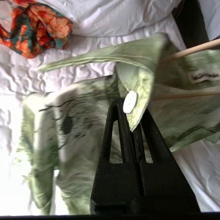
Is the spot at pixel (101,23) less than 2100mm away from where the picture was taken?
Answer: Yes.
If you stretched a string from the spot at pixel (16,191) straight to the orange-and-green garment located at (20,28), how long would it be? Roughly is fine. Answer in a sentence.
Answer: The distance separating the spot at pixel (16,191) and the orange-and-green garment located at (20,28) is roughly 606mm.
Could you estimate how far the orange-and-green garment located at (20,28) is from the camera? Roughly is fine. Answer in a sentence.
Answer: The camera's distance to the orange-and-green garment located at (20,28) comes out to 771mm.
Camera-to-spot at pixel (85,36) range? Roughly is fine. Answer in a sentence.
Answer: Relative to the camera, the spot at pixel (85,36) sits at a depth of 924mm.
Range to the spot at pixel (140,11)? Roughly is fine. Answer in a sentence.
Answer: Judging by eye, the spot at pixel (140,11) is 912mm from the camera.
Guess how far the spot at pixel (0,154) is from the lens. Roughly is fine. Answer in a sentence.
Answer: The distance between the lens and the spot at pixel (0,154) is 608mm.
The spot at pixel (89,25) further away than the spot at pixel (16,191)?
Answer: Yes.
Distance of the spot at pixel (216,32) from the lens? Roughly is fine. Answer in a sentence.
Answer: The camera is separated from the spot at pixel (216,32) by 1380mm.
